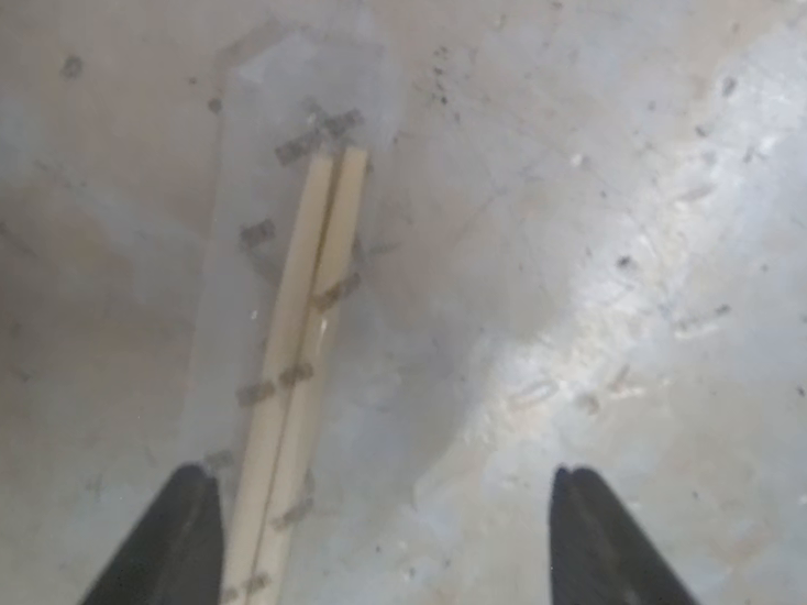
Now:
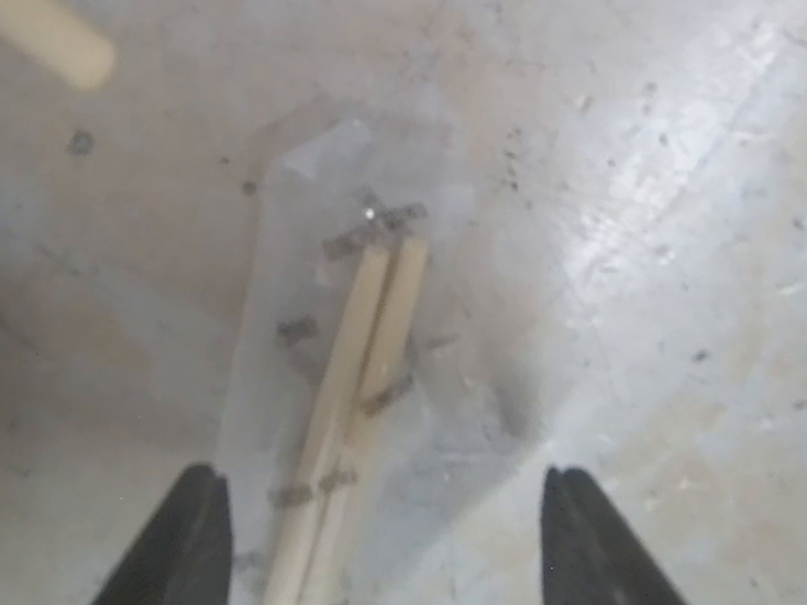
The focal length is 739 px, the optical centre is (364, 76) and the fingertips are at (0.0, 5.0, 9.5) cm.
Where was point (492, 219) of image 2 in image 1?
[425, 131]
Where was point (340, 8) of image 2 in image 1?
out of view
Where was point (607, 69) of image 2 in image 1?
out of view
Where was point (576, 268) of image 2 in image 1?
[504, 177]
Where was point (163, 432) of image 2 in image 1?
[144, 337]
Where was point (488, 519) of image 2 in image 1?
[441, 426]
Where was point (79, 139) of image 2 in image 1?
[71, 63]
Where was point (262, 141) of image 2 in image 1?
[223, 61]
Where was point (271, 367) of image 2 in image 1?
[236, 272]
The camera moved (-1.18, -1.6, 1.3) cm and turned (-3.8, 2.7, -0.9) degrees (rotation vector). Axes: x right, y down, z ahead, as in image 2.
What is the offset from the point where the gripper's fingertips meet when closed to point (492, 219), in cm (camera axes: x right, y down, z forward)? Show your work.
Match in image 1: (425, 131)
Lens distortion: small
Corrected for the turn = (425, 131) rotated by (3.8, -2.7, 0.9) degrees = (389, 82)
Shift in y = 82 - 219 = -137 px
Pixels from centre = 82 - 76 = 6 px
Depth = (focal length * move down - pixels from centre * move ahead) / shift = (739 * (-1.6) - 6 * 1.3) / (-137) = (-1182.4 - 7.8) / (-137) = -1190.2 / (-137) = 8.7 cm
Right of the camera = (x - centre x) * depth / focal length = (492 - 364) * 8.7 / 739 = 1.5 cm
Down from the camera = (y - centre y) * depth / focal length = (219 - 76) * 8.7 / 739 = 1.7 cm
Offset = (right, down, depth) - fingertips = (1.5, 1.7, 8.7) - (0.0, 5.0, 9.5) = (1.5, -3.3, -0.8) cm
Would the fingertips close on that exact spot? no
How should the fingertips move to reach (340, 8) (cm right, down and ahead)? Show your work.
Match in image 1: out of view, so can't triangulate
Estimated depth ≈ 8.2 cm
Right of the camera = (x - centre x) * depth / focal length = (340 - 364) * 8.2 / 739 = -0.3 cm
Down from the camera = (y - centre y) * depth / focal length = (8 - 76) * 8.2 / 739 = -0.8 cm
Offset = (right, down, depth) - fingertips = (-0.3, -0.8, 8.2) - (0.0, 5.0, 9.5) = (-0.3, -5.8, -1.3) cm
Would the fingertips close on that exact spot? no
